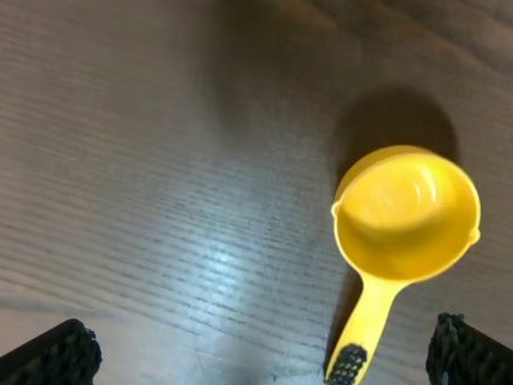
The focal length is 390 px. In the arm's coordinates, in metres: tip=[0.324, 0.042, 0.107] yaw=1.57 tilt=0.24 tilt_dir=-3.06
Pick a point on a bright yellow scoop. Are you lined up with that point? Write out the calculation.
Bright yellow scoop: at (404, 207)
Going straight down, the gripper lands at: (269, 224)
Error right in the picture ≈ 0.070 m
Error up in the picture ≈ 0.011 m
Picture right, in the arm's axes = (cos(yaw), sin(yaw)) = (cos(1.57), sin(1.57)) = (0.001, 1.000)
Picture up, in the arm's axes = (-sin(yaw), cos(yaw)) = (-1.000, 0.001)
Move = error right × picture right + error up × picture up = 0.070 × (0.001, 1.000) + 0.011 × (-1.000, 0.001) = (-0.011, 0.070) m
Goal = tip + move = (0.324, 0.042) + (-0.011, 0.070) = (0.313, 0.112) m
Distance to move = √((-0.011)² + 0.070²) = 0.071 m
Lined up (within 0.02 m)? 0.071 ≥ 0.02, so no
